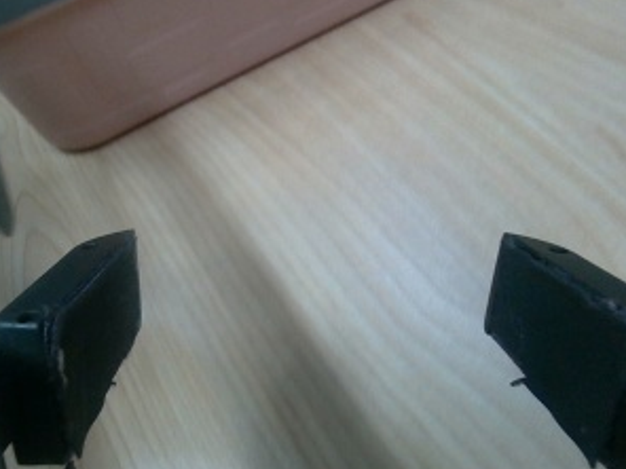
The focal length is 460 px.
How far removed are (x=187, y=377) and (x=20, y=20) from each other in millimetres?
146

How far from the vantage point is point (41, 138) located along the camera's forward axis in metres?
0.238

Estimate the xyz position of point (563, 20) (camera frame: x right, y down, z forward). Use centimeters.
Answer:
(12.2, -10.5, 23.7)

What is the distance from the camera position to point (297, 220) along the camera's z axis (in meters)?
0.188

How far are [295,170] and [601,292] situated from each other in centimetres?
14.6

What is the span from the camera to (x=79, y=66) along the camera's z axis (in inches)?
7.46

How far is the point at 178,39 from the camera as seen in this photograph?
20.7 cm

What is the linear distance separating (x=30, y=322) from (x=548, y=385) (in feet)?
0.265

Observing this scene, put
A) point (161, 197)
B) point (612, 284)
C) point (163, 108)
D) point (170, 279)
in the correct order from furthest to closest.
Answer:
point (163, 108)
point (161, 197)
point (170, 279)
point (612, 284)

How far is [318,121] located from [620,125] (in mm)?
123

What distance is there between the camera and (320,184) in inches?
7.76

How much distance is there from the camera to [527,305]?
83 mm

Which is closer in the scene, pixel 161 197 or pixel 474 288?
pixel 474 288

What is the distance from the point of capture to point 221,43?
22.1 centimetres

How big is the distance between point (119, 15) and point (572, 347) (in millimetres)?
194

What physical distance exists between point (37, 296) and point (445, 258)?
139mm

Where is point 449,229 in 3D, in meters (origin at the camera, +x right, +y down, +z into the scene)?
(0.050, -0.002, 0.178)

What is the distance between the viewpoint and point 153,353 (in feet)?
0.531

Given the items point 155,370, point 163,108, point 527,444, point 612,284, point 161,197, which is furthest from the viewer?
point 163,108

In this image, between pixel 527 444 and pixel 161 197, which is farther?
pixel 161 197

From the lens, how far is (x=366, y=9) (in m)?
0.262

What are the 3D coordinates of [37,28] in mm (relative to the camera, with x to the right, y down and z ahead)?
(-107, -80, 168)
